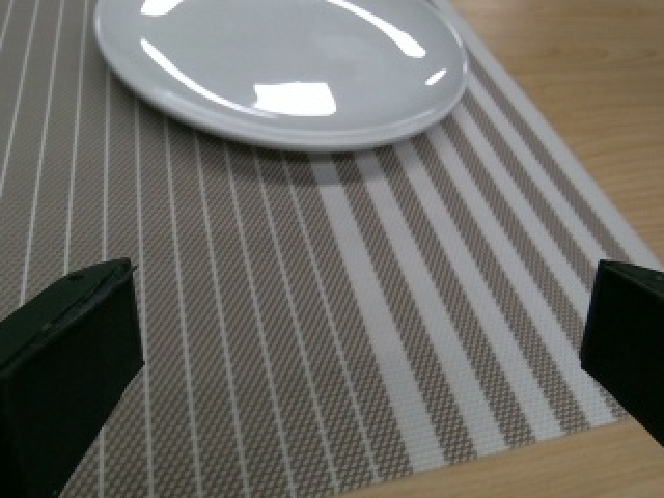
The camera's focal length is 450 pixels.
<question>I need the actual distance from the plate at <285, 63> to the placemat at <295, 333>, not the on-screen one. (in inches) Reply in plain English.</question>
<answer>About 6.4 in, straight-line.</answer>
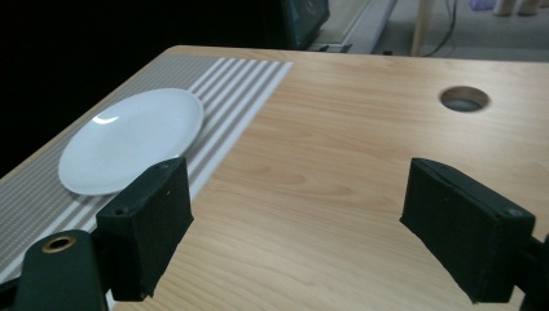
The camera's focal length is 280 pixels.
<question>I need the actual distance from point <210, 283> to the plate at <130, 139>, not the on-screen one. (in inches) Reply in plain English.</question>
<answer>About 10.1 in, straight-line.</answer>
